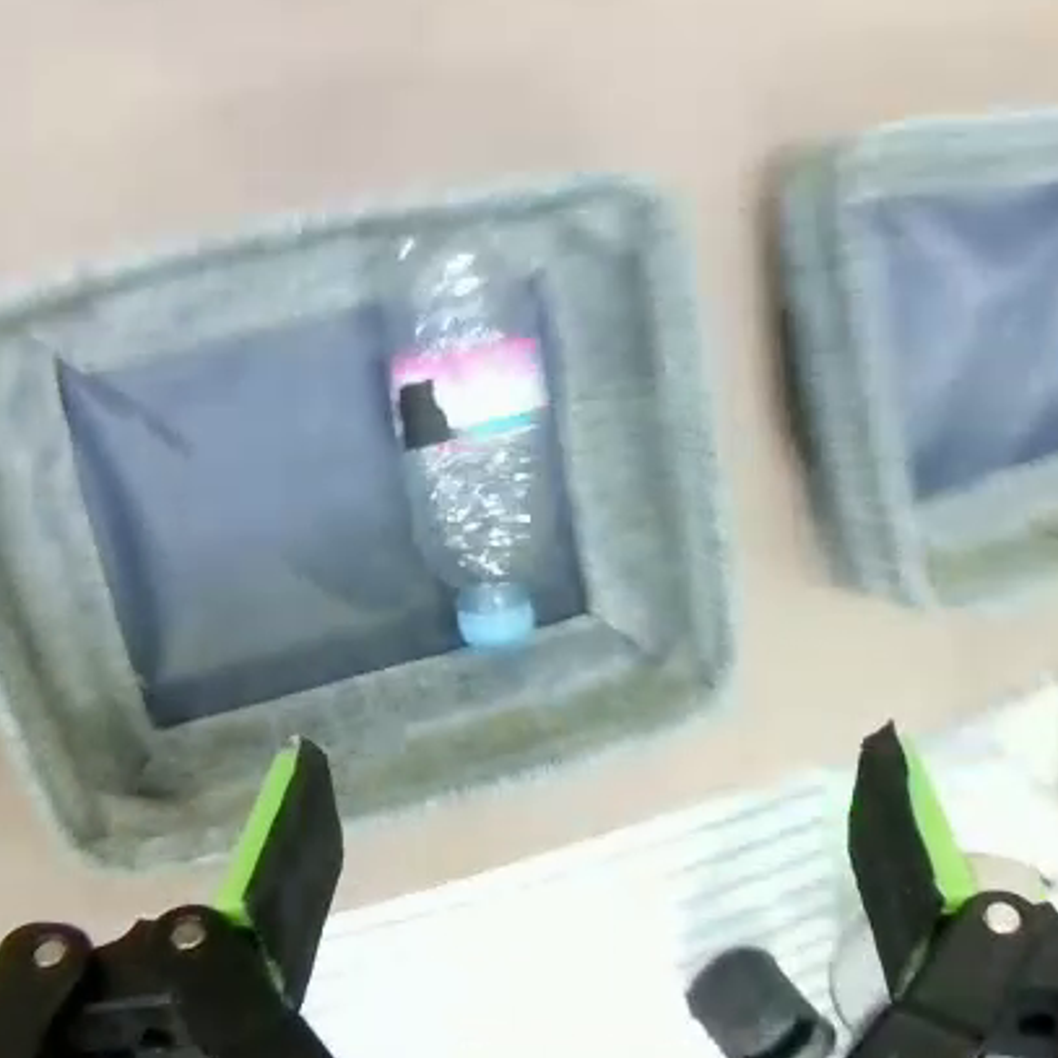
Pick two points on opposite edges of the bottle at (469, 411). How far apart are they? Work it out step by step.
Physical span ≈ 16.3 cm
Edges: (466, 244), (474, 644)
Apparent span = √((474 - 466)² + (644 - 244)²) = 400 px
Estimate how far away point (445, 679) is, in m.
0.417
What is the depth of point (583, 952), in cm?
64.7
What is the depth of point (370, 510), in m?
0.397
